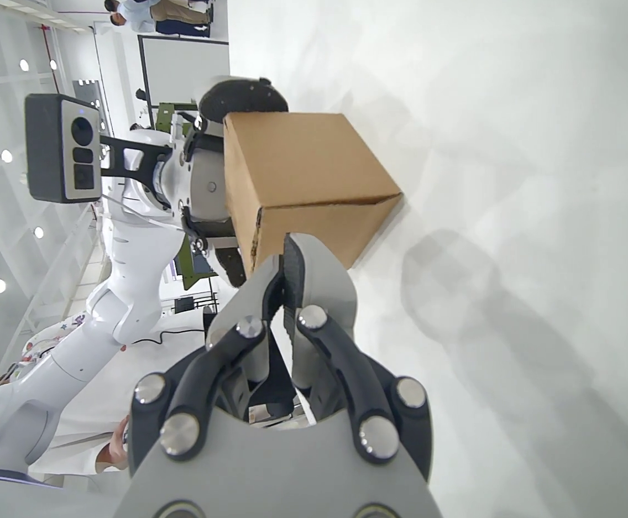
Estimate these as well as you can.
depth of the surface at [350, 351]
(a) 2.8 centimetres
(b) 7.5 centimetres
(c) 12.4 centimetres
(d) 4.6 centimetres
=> b
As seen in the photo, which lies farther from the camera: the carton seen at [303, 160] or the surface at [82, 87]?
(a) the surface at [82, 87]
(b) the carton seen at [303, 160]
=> a
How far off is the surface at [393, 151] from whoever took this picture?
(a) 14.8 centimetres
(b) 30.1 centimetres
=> a
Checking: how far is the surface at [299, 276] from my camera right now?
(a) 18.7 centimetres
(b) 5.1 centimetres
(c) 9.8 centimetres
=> c
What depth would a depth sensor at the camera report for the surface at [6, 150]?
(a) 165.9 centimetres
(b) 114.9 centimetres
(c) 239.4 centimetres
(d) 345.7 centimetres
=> d
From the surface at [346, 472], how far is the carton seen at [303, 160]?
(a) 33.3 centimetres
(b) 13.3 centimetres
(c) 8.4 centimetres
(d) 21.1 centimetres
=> b
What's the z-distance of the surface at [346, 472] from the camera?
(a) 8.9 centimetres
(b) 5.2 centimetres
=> b
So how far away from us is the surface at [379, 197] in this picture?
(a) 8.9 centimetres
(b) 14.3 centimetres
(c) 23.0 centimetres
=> b
